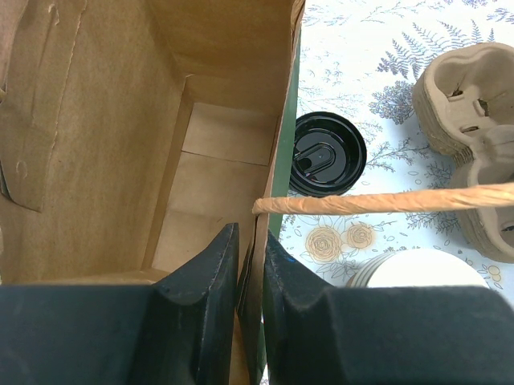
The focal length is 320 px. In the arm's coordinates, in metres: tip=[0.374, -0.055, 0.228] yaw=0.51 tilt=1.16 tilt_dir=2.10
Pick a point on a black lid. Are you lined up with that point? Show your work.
Black lid: at (329, 156)
Spot straight below the gripper: (259, 263)
Offset right in the picture ~ 0.077 m
Offset up in the picture ~ 0.113 m
Picture right, in the arm's axes = (cos(yaw), sin(yaw)) = (cos(0.51), sin(0.51)) = (0.873, 0.488)
Picture up, in the arm's axes = (-sin(yaw), cos(yaw)) = (-0.488, 0.873)
Move = offset right * picture right + offset up * picture up = 0.077 * (0.873, 0.488) + 0.113 * (-0.488, 0.873) = (0.012, 0.136) m
Target = tip + move = (0.374, -0.055) + (0.012, 0.136) = (0.386, 0.081) m
Distance to move = sqrt(0.012**2 + 0.136**2) = 0.137 m
Lined up (within 0.02 m)? 0.137 >= 0.02, so no
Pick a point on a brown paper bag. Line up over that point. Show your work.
Brown paper bag: at (141, 107)
Spot straight below the gripper: (259, 263)
Offset right in the picture ~ -0.086 m
Offset up in the picture ~ 0.105 m
Picture right, in the arm's axes = (cos(yaw), sin(yaw)) = (cos(0.51), sin(0.51)) = (0.873, 0.488)
Picture up, in the arm's axes = (-sin(yaw), cos(yaw)) = (-0.488, 0.873)
Move = offset right * picture right + offset up * picture up = -0.086 * (0.873, 0.488) + 0.105 * (-0.488, 0.873) = (-0.126, 0.050) m
Target = tip + move = (0.374, -0.055) + (-0.126, 0.050) = (0.248, -0.005) m
Distance to move = sqrt((-0.126)**2 + 0.050**2) = 0.136 m
Lined up before moving (within 0.02 m)? 0.136 >= 0.02, so no
